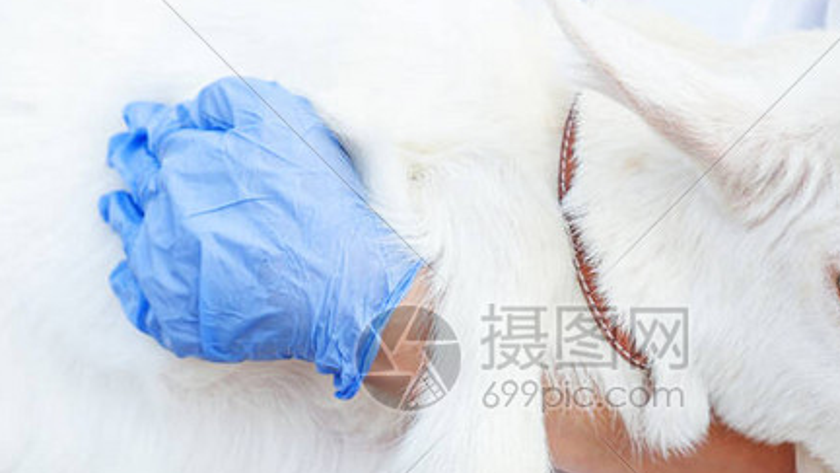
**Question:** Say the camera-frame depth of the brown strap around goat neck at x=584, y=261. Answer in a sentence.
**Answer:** The camera is separated from the brown strap around goat neck at x=584, y=261 by 85.9cm.

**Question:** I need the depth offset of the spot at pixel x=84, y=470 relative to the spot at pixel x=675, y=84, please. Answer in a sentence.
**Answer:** Along the viewing axis, the spot at pixel x=84, y=470 lies beyond the spot at pixel x=675, y=84 by 12.9cm.

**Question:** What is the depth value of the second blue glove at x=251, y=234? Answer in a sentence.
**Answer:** The distance from the camera to the second blue glove at x=251, y=234 is 87.1cm.

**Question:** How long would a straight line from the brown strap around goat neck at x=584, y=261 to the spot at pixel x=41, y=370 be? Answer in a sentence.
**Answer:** Taking depth into account, the brown strap around goat neck at x=584, y=261 and the spot at pixel x=41, y=370 are 23.7cm apart.

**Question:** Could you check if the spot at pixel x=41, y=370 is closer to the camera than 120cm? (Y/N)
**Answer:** Y.

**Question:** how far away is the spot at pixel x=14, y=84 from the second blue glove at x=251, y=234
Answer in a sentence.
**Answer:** The estimated distance from the spot at pixel x=14, y=84 to the second blue glove at x=251, y=234 is 15.2cm.

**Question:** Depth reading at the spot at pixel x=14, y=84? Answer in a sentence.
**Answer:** From the viewpoint of this photo, the spot at pixel x=14, y=84 is 95.2cm away.

